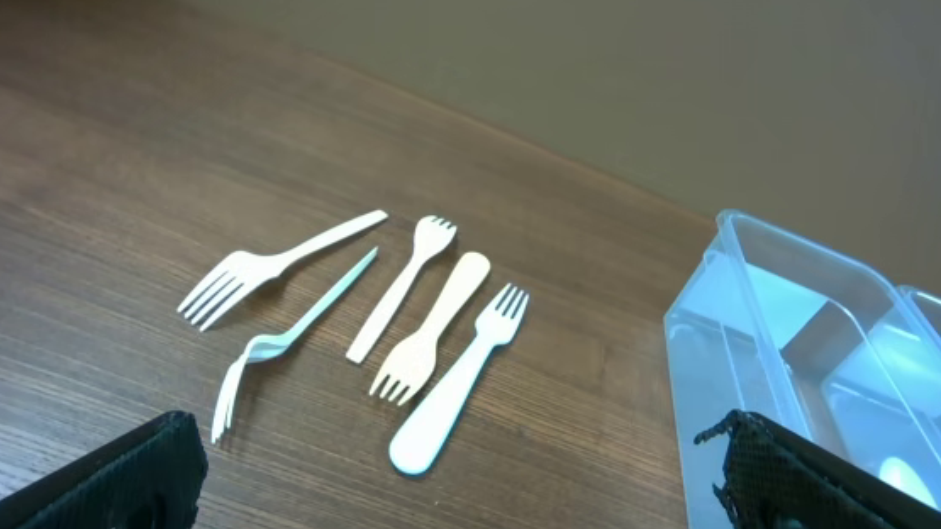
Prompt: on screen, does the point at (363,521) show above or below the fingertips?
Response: below

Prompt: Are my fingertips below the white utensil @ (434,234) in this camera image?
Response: yes

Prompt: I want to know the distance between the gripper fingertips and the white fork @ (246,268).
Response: about 254 millimetres

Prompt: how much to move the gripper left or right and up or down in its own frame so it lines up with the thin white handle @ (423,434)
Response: 22 millimetres to the left; 138 millimetres down

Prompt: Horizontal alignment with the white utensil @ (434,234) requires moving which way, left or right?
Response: left

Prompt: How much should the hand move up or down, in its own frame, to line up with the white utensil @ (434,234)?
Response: 102 millimetres down

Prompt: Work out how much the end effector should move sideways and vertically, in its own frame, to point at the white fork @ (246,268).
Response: 126 millimetres to the left; 79 millimetres down

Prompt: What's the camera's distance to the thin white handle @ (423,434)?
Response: about 280 millimetres

